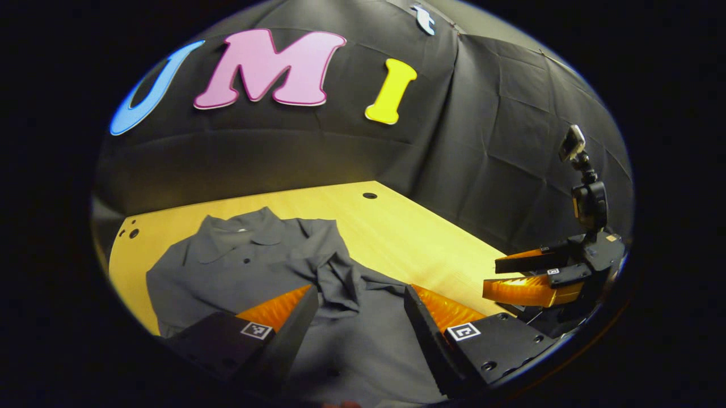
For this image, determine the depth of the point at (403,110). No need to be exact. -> 57 centimetres
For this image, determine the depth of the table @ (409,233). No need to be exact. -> 48 centimetres
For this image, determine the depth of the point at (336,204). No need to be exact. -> 55 centimetres
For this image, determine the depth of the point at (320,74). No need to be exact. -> 36 centimetres
